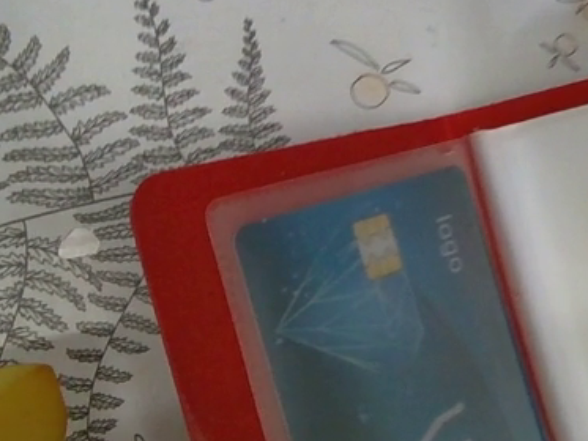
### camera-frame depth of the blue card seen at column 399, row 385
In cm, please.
11.3 cm, roughly.

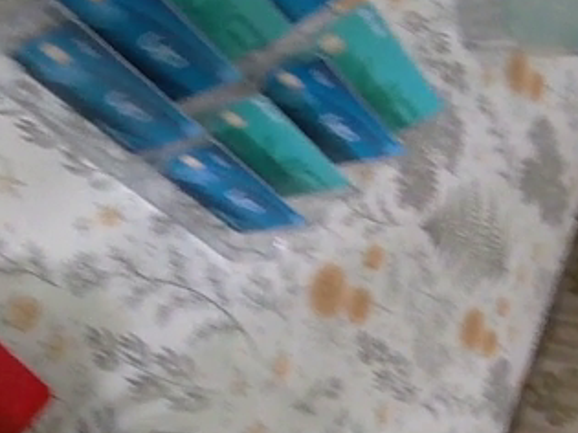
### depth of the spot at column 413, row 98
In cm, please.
39.3 cm, roughly.

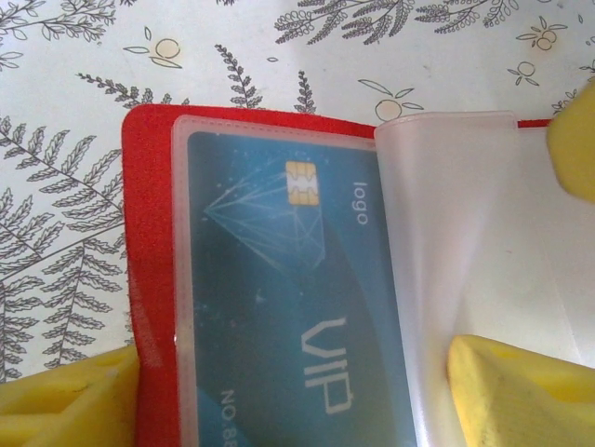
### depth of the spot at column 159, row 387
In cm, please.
7.8 cm, roughly.

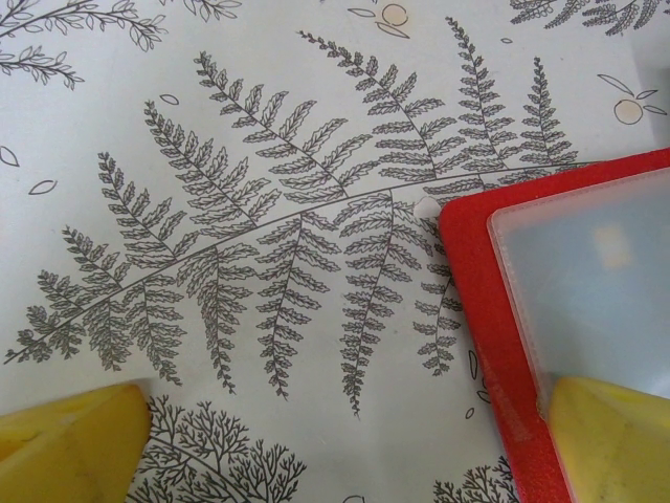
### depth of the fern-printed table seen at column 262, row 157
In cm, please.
10.8 cm, roughly.

